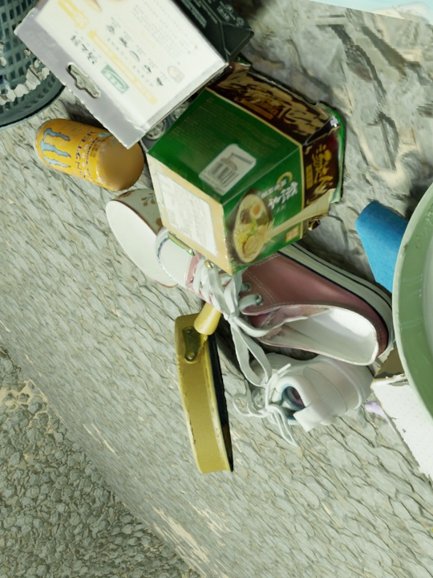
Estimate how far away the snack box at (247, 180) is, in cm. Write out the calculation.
Edge pixels: (324, 103), (193, 250)
True size ≈ 14.6 cm
Size in pixels = √((324 − 193)² + (250 − 103)²) = 197 px
Focal length ≈ 740 px
Distance from the camera = focal length × true size ÷ size in pixels = 740 × 14.6 ÷ 197 = 54.8 cm
